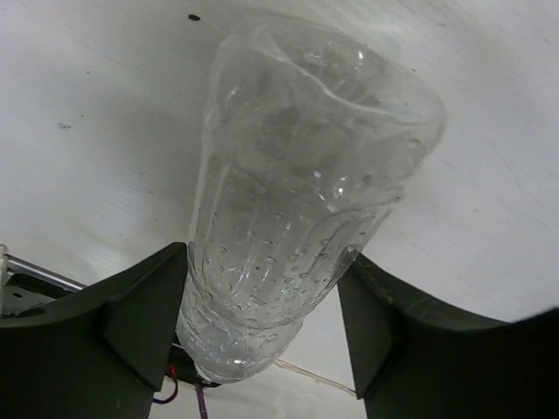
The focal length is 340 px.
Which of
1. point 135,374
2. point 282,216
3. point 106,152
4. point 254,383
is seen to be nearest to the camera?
point 135,374

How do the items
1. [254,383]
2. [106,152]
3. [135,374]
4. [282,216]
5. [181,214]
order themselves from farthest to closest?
[254,383] → [181,214] → [106,152] → [282,216] → [135,374]

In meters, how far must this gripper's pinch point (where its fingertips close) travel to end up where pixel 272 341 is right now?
0.049

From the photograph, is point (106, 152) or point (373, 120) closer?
point (373, 120)

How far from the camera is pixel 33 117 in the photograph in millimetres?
149

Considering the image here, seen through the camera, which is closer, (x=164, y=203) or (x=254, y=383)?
(x=164, y=203)

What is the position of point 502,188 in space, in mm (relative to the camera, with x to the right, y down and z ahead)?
(99, -11, 147)

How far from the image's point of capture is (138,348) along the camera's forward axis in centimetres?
9.7

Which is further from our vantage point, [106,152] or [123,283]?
[106,152]

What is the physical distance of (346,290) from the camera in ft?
0.411

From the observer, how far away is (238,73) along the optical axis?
0.119 m

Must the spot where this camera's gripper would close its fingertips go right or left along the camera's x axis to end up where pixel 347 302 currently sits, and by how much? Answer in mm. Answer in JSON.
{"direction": "right", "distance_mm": 32}

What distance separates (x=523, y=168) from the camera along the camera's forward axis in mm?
139

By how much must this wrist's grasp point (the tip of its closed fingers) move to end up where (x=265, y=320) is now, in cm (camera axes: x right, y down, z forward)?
(0.2, 3.1, 0.1)

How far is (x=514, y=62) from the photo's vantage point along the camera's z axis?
0.112 m

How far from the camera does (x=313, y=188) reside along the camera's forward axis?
0.121 metres

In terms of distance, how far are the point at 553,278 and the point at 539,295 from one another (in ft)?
0.057

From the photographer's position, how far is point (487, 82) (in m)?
0.117

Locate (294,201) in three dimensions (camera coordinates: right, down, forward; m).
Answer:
(0.008, -0.004, 0.121)

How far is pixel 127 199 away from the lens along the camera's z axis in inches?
7.04

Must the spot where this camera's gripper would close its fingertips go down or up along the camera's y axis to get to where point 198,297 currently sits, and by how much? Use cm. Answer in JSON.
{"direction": "down", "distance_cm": 2.1}

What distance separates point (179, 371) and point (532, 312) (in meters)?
0.287

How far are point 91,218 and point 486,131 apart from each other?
198 mm

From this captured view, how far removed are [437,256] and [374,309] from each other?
0.357 ft

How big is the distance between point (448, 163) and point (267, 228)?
81mm

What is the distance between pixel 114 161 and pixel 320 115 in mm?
101

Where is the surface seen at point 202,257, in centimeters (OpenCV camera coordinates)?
(-2.9, 1.8, 14.2)
